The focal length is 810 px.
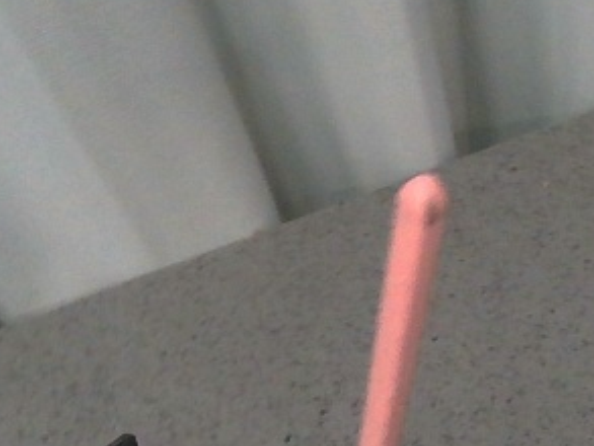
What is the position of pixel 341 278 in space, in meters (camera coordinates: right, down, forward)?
(0.023, 0.029, 0.414)

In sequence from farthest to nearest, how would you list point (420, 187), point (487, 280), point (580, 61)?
1. point (580, 61)
2. point (487, 280)
3. point (420, 187)

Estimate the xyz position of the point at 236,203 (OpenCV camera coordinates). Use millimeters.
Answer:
(-32, -10, 449)

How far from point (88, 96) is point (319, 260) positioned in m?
0.138

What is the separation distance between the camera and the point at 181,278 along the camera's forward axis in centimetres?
44.6

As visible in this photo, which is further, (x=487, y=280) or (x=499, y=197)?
(x=499, y=197)

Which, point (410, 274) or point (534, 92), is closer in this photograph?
point (410, 274)

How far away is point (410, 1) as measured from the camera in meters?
0.393

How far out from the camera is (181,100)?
1.321 ft

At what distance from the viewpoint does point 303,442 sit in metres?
0.352

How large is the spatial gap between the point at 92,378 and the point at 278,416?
0.106 meters

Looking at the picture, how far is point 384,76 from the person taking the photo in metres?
0.422

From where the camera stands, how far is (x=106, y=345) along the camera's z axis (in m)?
0.426

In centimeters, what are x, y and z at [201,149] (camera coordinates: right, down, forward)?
(-4.7, -3.7, 42.2)

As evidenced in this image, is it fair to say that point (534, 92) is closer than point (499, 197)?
No

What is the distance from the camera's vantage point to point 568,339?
1.148ft

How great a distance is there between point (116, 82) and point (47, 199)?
0.263 feet

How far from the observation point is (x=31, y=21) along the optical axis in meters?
0.350

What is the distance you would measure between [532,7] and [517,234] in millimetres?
132

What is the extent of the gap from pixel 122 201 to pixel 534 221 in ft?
0.688

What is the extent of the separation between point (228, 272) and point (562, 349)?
0.182 m

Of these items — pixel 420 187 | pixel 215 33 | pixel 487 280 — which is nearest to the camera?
pixel 420 187

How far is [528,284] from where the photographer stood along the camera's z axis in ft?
1.242
